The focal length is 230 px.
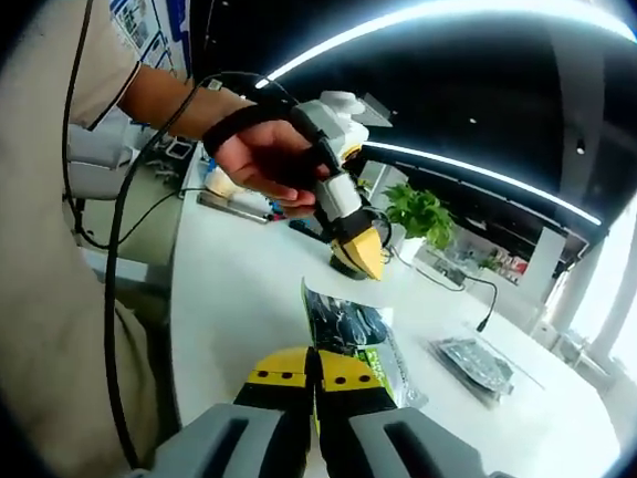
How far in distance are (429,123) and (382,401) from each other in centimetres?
409.8

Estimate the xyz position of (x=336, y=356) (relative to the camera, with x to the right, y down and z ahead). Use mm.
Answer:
(8, 54, 99)

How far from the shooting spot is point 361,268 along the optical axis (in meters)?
0.209

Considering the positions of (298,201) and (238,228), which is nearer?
(298,201)

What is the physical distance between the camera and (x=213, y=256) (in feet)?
0.923

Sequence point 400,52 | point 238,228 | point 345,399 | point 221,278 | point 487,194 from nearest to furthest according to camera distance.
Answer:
point 345,399, point 221,278, point 238,228, point 400,52, point 487,194

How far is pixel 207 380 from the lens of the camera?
12.0cm

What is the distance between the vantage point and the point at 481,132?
2.500 m

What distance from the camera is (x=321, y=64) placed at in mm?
3068

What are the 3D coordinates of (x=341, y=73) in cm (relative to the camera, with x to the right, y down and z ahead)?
(35.5, -268.4, 310.9)

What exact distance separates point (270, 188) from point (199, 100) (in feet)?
0.433

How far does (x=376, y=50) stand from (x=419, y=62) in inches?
22.72

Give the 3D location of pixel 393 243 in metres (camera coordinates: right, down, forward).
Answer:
(0.332, 0.023, 1.008)

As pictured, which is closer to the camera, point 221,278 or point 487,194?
point 221,278

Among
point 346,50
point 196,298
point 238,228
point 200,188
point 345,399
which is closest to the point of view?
point 345,399

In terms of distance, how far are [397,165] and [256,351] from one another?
230.32 inches

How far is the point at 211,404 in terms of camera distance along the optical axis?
0.104 metres

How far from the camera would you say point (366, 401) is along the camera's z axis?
65mm

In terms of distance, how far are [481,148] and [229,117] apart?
13.084 feet

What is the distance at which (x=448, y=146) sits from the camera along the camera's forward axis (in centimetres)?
348.7

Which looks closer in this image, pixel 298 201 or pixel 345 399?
pixel 345 399

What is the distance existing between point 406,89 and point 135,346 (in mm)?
3668

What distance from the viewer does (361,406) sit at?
6.2 cm
